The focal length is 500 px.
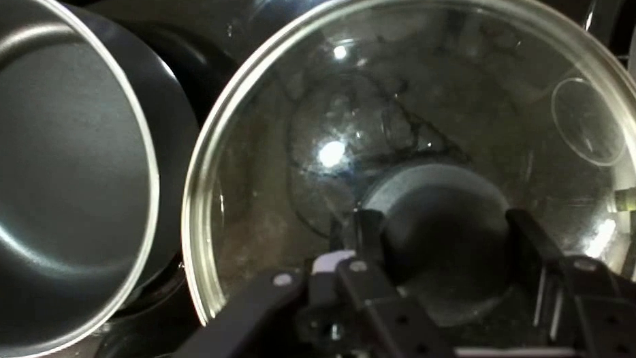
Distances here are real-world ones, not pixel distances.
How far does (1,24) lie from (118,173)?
10.6 cm

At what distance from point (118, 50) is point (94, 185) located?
120 millimetres

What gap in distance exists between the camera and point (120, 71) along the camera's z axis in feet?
0.780

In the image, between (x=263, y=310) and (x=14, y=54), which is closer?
(x=263, y=310)

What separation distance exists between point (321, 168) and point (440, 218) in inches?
2.81

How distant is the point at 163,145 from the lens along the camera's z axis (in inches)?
10.06

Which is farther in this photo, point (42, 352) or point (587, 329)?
point (42, 352)

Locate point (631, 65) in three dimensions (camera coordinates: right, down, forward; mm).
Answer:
(177, -64, 273)

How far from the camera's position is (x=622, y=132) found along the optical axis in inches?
7.38

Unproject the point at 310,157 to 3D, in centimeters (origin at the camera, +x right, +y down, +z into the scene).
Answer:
(-0.3, -0.9, 21.7)

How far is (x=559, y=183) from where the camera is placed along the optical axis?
8.11 inches

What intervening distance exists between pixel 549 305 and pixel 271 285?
0.076 metres

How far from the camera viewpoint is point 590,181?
19.9 centimetres

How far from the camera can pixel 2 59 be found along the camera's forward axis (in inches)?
13.21

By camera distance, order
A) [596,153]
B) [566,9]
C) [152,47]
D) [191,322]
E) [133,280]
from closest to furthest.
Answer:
1. [596,153]
2. [133,280]
3. [566,9]
4. [152,47]
5. [191,322]

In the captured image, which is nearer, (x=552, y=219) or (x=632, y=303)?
(x=632, y=303)

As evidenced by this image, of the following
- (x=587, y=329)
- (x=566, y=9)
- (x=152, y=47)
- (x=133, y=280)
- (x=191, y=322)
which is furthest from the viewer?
(x=191, y=322)

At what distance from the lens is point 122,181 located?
0.336 m

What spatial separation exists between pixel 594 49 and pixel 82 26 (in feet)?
0.714

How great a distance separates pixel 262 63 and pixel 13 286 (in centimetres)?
25.2

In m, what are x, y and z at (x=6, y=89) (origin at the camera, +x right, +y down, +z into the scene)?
(-0.200, -0.057, 0.340)

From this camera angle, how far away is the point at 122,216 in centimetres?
34.1

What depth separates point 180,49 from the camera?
32.7cm
